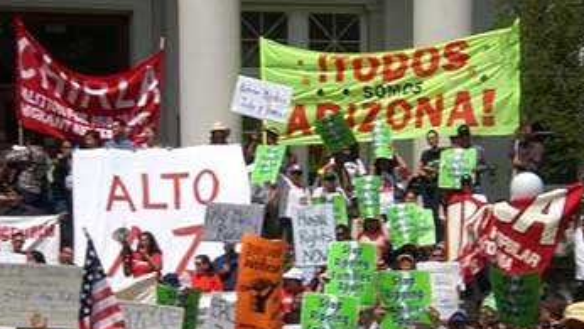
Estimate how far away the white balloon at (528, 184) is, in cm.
2006.2
